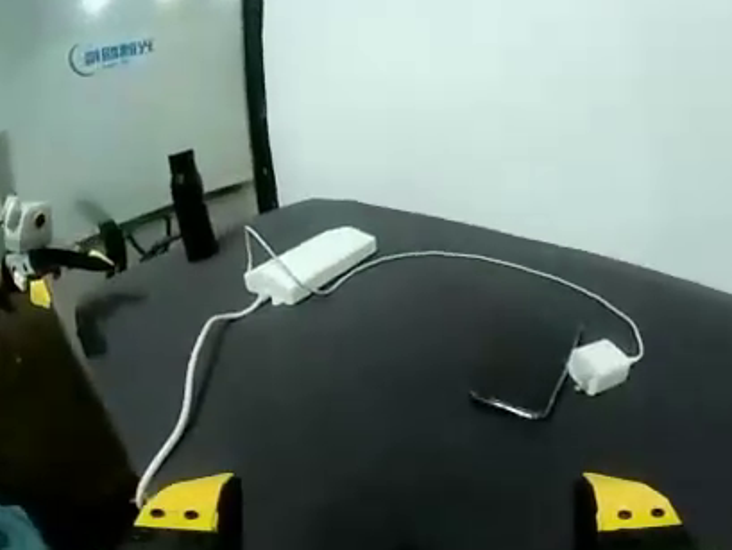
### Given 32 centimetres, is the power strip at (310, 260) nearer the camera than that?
No

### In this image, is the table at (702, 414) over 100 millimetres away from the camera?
Yes

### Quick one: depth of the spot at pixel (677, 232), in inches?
18.0 inches

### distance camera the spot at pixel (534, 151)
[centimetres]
59.7 centimetres

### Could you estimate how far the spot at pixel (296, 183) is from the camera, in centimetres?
108.6 centimetres

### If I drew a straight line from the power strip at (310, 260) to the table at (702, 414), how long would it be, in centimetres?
52.9 centimetres

